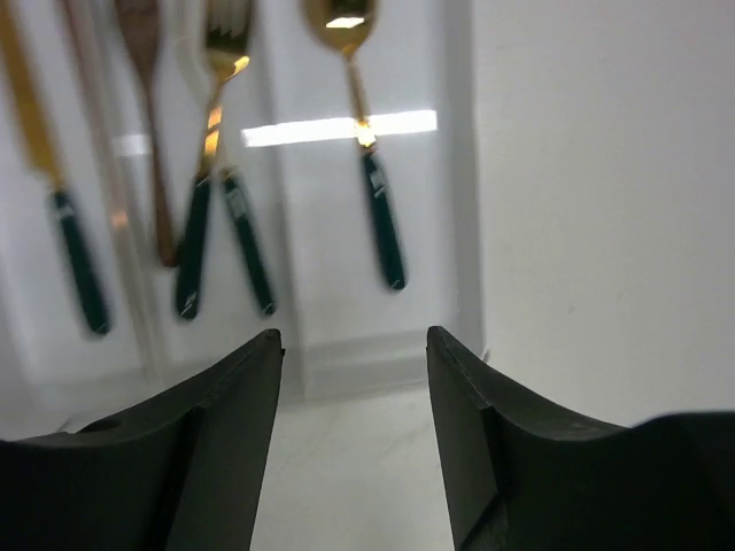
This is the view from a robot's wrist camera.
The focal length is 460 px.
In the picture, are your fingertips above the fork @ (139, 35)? no
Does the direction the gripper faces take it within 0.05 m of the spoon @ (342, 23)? yes
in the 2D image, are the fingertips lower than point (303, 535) no
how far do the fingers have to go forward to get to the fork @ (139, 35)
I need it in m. 0.157 m
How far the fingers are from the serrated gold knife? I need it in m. 0.207 m
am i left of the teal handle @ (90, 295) no
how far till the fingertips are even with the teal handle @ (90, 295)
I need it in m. 0.069 m
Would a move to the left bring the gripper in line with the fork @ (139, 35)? yes
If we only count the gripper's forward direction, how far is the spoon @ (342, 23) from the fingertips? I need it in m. 0.177 m
